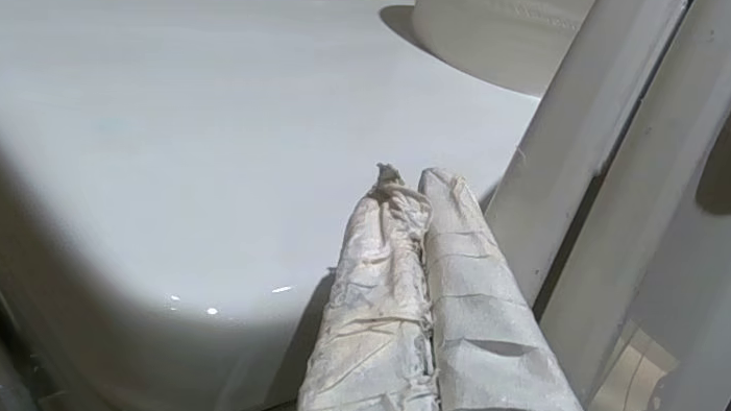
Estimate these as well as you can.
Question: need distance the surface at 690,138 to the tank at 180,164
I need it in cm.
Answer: ~10.2 cm

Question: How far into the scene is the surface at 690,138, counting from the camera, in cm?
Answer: ~11.2 cm

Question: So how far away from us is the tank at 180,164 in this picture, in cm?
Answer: ~15.1 cm

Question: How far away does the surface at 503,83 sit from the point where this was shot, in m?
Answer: ~0.273 m

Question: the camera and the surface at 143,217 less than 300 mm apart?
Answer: Yes

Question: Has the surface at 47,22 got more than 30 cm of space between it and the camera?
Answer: No

